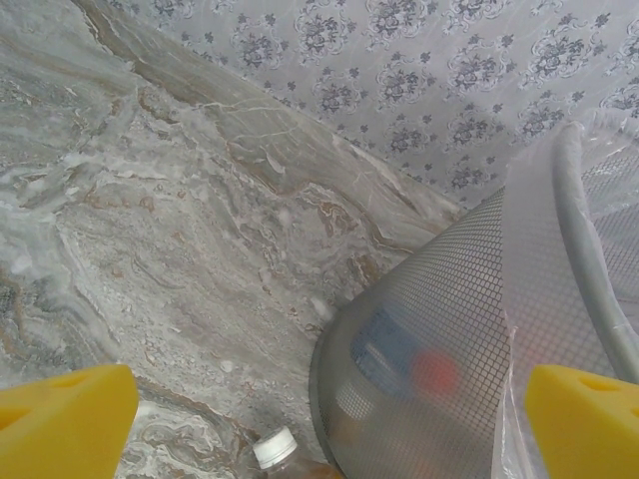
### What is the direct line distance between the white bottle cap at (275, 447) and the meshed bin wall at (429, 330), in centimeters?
14.5 cm

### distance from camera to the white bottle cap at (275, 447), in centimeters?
28.3 cm

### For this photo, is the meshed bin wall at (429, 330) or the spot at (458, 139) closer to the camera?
the meshed bin wall at (429, 330)

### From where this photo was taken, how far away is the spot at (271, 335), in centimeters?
36.9 cm

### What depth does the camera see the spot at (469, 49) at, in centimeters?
43.8 cm

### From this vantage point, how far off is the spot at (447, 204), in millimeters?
597 mm

